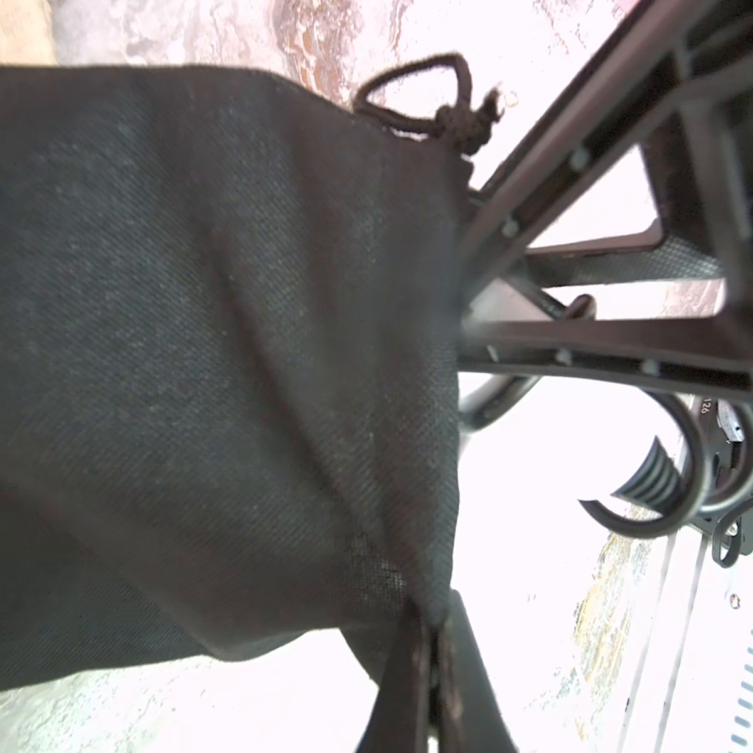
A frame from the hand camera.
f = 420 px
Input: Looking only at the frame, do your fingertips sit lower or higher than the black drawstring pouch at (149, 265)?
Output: Lower
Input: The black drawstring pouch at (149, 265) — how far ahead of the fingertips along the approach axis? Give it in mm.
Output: About 18 millimeters
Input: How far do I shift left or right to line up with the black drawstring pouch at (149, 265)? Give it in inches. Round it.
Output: Left: 2 inches
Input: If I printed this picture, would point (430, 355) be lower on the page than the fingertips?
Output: No
